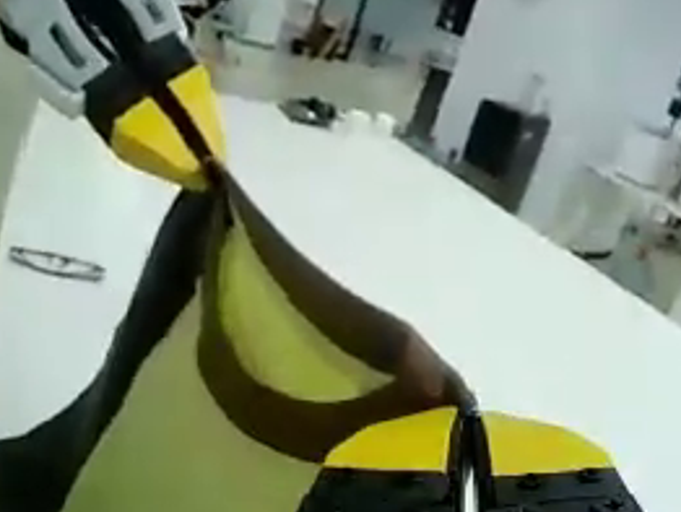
I want the one farther from the camera, point (463,224) or point (414,183).
Answer:
It would be point (414,183).
Point (630,16) vs point (310,149), which is nearer the lens?
Answer:
point (310,149)
Tell me the distance from the viewpoint to point (583,201).
Answer:
Its depth is about 9.9 ft.
How far does point (674,74) lie from the point of view of this shot?
Answer:
The depth is 9.4 ft.
Next, the distance between point (463,224) and point (414,183).
Answer:
Around 0.8 ft.
